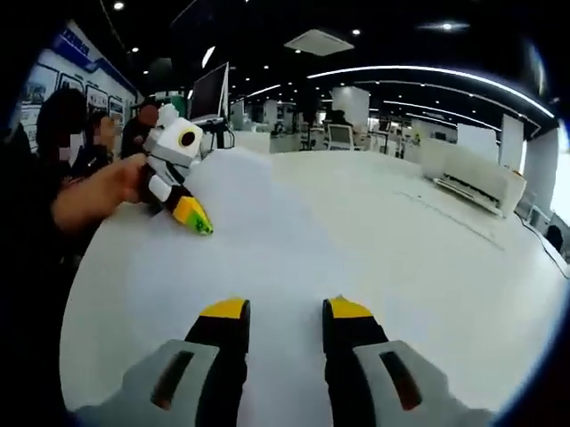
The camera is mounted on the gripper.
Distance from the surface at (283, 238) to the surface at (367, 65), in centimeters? Straight line: 489.7 centimeters.
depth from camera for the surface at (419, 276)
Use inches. I'd estimate 5.5 inches.
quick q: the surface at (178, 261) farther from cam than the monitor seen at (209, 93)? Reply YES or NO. NO
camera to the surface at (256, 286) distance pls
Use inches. I'd estimate 5.5 inches.
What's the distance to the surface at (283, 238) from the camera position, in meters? 0.198 meters, roughly.
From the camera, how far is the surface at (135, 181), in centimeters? It's about 19.2 centimeters away.
